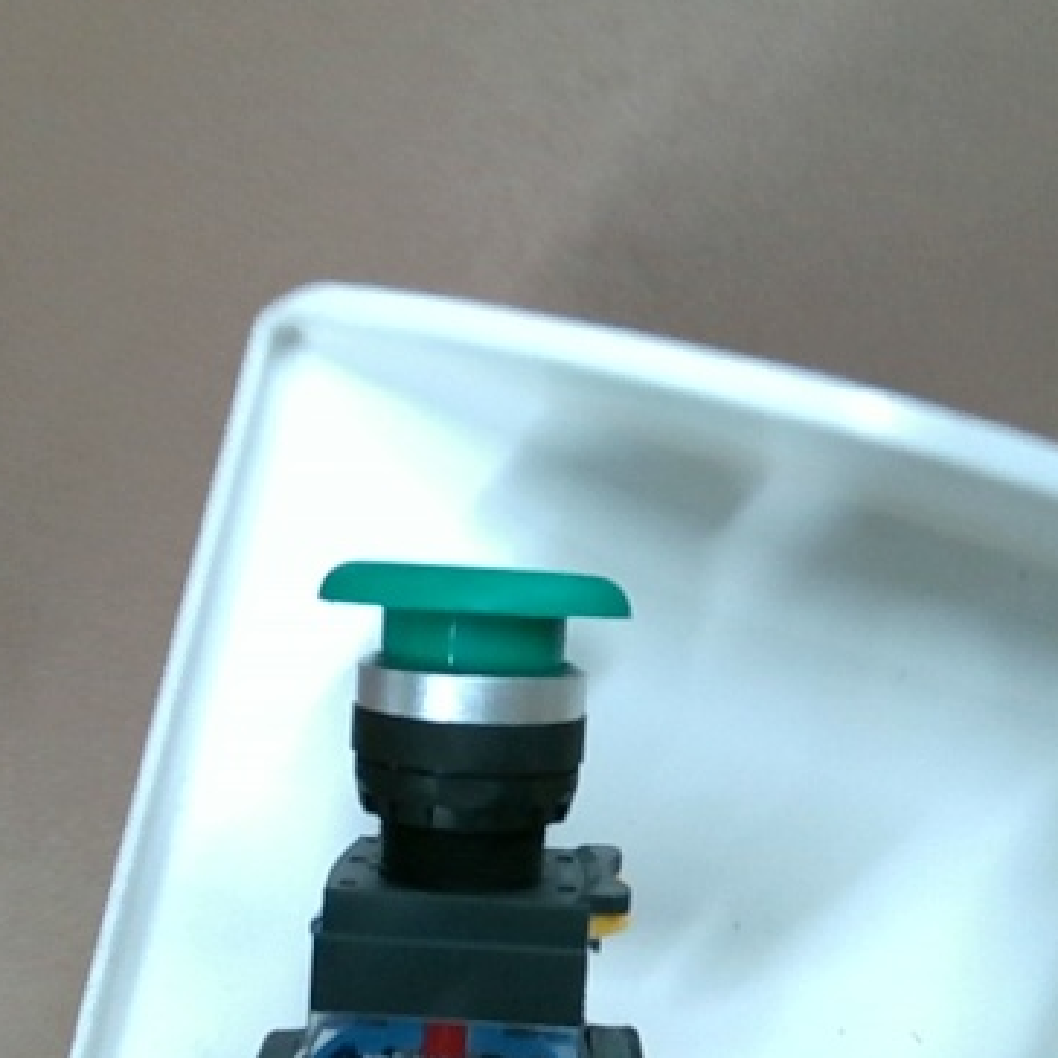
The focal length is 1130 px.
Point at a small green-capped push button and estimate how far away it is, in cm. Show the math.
Location: (483, 620)
Endpoints: (471, 671), (477, 567)
Apparent size = sqrt((477 - 471)^2 + (671 - 567)^2) = 104 px
True size: about 1.2 cm
Depth = focal length * true size / apparent size = 1130 * 1.2 / 104 = 13.0 cm
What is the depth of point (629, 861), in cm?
23.7
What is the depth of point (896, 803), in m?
0.233
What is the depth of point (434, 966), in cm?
13.1
